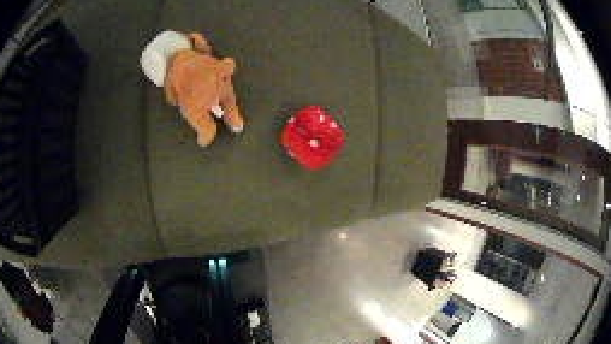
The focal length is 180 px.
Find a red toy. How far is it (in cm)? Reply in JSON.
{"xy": [313, 135], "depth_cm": 32.4}
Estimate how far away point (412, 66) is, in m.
0.483
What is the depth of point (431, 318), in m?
3.278
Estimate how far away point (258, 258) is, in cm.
52.6
